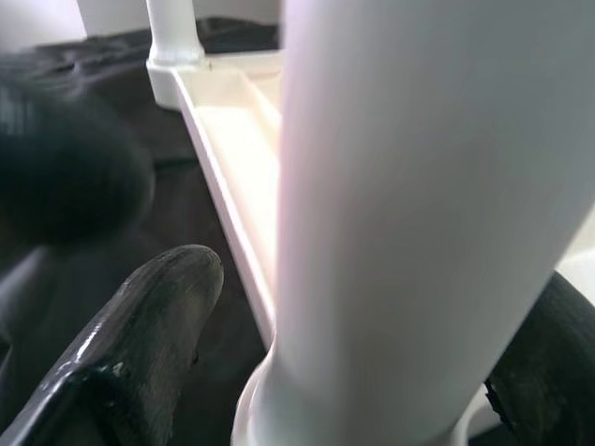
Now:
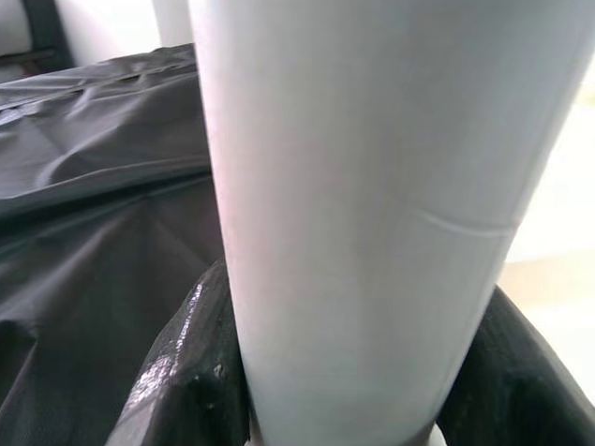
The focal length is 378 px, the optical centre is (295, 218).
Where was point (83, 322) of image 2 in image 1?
[61, 324]
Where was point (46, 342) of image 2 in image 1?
[23, 347]
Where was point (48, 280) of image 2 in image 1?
[10, 283]
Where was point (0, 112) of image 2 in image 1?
out of view
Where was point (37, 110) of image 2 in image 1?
out of view
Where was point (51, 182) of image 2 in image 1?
out of view
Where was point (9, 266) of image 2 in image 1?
out of view
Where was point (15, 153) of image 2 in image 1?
out of view
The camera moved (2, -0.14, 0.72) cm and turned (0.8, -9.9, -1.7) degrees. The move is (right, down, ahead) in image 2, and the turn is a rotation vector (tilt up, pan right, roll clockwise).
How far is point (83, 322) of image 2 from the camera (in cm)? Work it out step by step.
Match in image 1: (61, 324)
Lens distortion: small
Corrected for the turn = (61, 324) rotated by (-0.8, 9.9, 1.7) degrees = (140, 315)
Shift in x = 140 - 83 = 57 px
Pixels from centre = 140 - 295 = -155 px
Depth = (focal length * move right - pixels from centre * move ahead) / shift = (378 * 2 - (-155) * 0.72) / 57 = (756 - (-111.6)) / 57 = 867.6 / 57 = 15.2 cm
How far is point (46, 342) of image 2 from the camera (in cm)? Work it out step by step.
Match in image 1: (23, 347)
Lens distortion: small
Corrected for the turn = (23, 347) rotated by (-0.8, 9.9, 1.7) degrees = (108, 333)
Shift in x = 108 - 46 = 62 px
Pixels from centre = 108 - 295 = -187 px
Depth = (focal length * move right - pixels from centre * move ahead) / shift = (378 * 2 - (-187) * 0.72) / 62 = (756 - (-134.64)) / 62 = 890.64 / 62 = 14.4 cm
